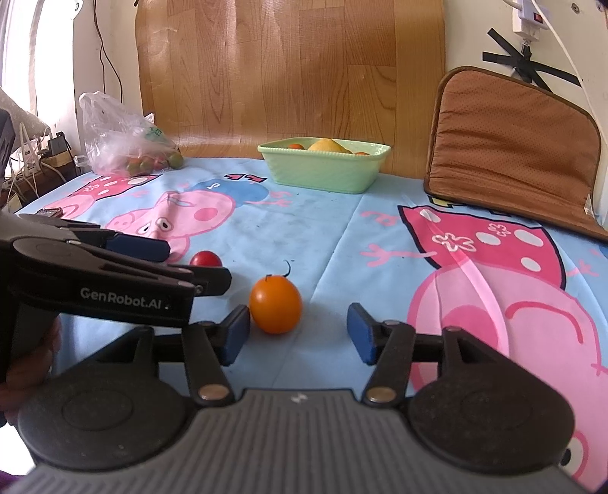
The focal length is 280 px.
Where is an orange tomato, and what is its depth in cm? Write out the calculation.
Location: (276, 304)
Opposite edges: (275, 274), (275, 334)
Apparent span = 334 − 274 = 60 px
Real span ≈ 3.3 cm
Distance from the camera = focal length × real span ÷ apparent span = 280 × 3.3 ÷ 60 = 15.4 cm
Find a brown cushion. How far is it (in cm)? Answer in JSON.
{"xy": [509, 148], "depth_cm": 37.7}
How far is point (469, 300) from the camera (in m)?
0.167
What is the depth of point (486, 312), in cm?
15.5
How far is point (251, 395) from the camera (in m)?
0.056
